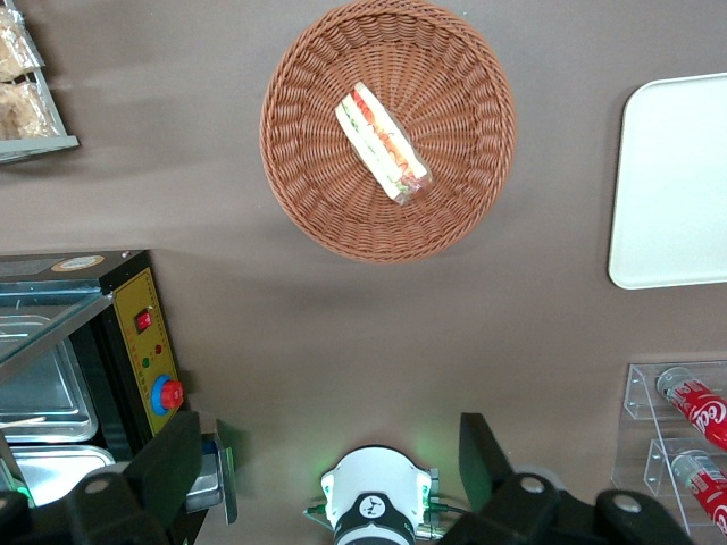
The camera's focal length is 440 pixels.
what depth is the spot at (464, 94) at approximately 51.7 centimeters
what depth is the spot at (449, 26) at approximately 45.1 centimeters
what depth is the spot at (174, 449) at approximately 12.7 centimeters
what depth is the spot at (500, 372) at approximately 67.4 centimeters
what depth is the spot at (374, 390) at approximately 69.6 centimeters
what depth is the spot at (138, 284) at approximately 58.6 centimeters
